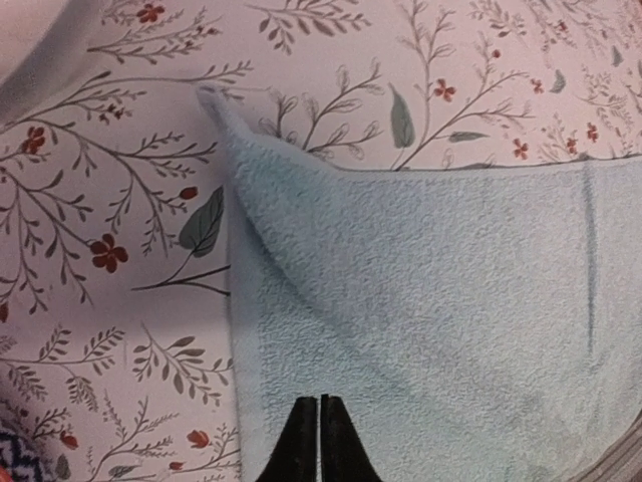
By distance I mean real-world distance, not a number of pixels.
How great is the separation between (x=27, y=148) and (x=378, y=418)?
0.237 metres

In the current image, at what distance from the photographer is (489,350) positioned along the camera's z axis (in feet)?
0.592

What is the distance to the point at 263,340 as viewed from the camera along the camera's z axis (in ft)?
0.509

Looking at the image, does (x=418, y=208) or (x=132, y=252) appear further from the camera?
(x=418, y=208)

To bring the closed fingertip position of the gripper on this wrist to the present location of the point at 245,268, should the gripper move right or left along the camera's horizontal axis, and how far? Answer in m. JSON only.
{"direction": "left", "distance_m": 0.033}

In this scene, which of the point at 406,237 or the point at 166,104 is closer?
the point at 166,104

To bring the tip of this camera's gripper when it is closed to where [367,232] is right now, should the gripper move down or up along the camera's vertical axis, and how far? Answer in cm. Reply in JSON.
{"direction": "up", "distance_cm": 5.4}

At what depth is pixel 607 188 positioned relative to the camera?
0.664 ft

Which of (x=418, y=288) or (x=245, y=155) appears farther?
(x=418, y=288)

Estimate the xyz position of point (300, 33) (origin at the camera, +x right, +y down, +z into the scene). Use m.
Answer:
(-0.009, -0.104, 0.155)

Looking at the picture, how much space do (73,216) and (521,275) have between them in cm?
24.9

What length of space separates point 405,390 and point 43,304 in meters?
0.197

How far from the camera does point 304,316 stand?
0.159 meters

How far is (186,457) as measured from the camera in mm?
148

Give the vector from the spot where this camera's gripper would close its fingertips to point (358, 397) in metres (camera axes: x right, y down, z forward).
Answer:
(0.021, 0.032, 0.071)

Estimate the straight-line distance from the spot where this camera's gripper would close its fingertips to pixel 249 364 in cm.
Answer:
6.9

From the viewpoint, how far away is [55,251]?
134 millimetres

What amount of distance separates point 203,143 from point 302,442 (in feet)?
0.425

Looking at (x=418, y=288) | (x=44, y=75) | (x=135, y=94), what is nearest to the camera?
(x=44, y=75)

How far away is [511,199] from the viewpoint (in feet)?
0.591

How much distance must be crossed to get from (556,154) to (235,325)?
226 millimetres

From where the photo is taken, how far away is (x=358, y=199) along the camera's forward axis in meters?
0.162

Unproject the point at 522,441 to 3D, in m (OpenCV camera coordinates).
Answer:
(0.153, 0.153, 0.193)

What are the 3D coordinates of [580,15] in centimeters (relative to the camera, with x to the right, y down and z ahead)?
(23.7, -19.9, 20.0)

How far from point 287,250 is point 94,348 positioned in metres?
0.110

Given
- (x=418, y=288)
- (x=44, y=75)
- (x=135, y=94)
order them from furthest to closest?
(x=418, y=288) → (x=135, y=94) → (x=44, y=75)

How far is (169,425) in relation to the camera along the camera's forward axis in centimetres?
14.6
